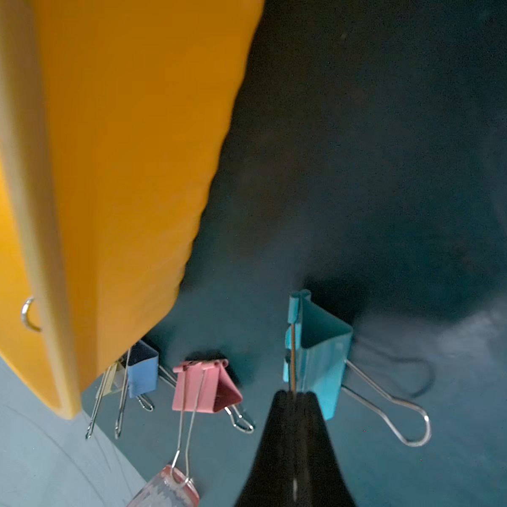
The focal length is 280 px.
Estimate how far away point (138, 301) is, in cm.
11.4
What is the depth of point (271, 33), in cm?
8.3
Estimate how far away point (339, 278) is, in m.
0.106
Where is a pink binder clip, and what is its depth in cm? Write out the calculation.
Pixel: (219, 393)
Edges: (205, 361), (208, 412)
Apparent size = sqrt((208 - 205)^2 + (412 - 361)^2) = 51 px
Actual size: about 2.9 cm
Distance from the camera = focal length * actual size / apparent size = 280 * 2.9 / 51 = 15.9 cm
